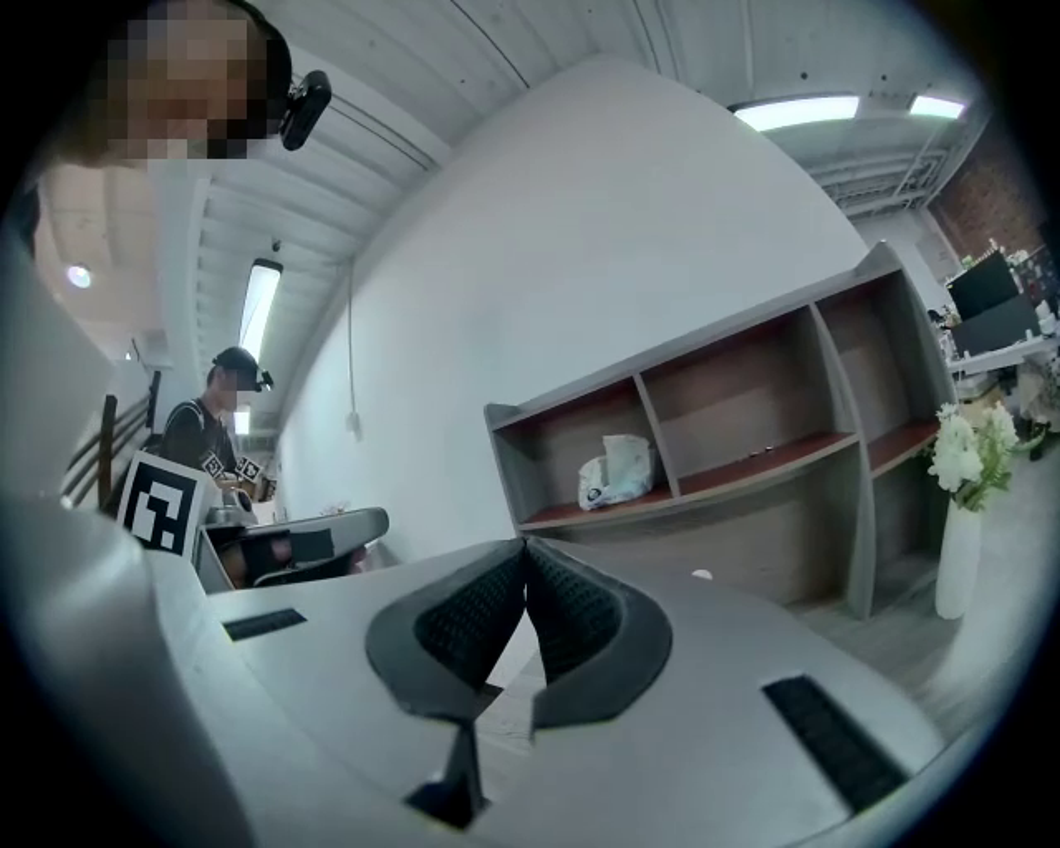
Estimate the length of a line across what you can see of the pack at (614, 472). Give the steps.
Real size ≈ 13.5 cm
Edges: (578, 472), (653, 472)
Size in the image = 653 − 578 = 75 px
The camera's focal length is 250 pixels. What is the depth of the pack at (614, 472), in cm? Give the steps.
Distance from the camera = focal length × real size ÷ size in the image = 250 × 13.5 ÷ 75 = 45.0 cm
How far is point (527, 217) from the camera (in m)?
0.65
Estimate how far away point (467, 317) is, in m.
0.76
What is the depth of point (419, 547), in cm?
87.2
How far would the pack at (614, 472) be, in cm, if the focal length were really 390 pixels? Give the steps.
Distance from the camera = focal length × real size ÷ size in the image = 390 × 13.5 ÷ 75 = 70.2 cm
